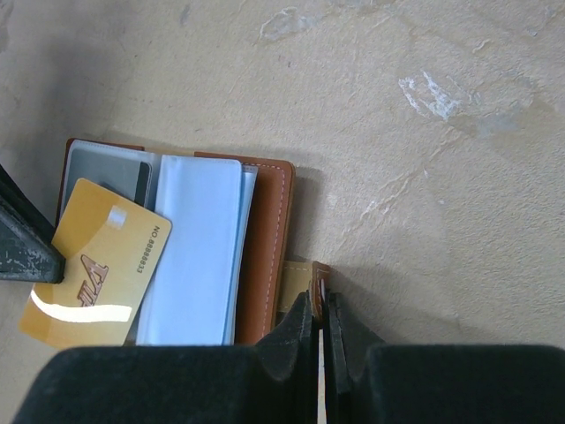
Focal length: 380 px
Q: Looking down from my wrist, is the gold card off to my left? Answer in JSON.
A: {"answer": true}
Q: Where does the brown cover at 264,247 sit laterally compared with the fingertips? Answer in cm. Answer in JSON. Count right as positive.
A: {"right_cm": -2.4}
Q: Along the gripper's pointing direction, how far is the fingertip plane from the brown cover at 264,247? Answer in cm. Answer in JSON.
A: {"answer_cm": 1.6}
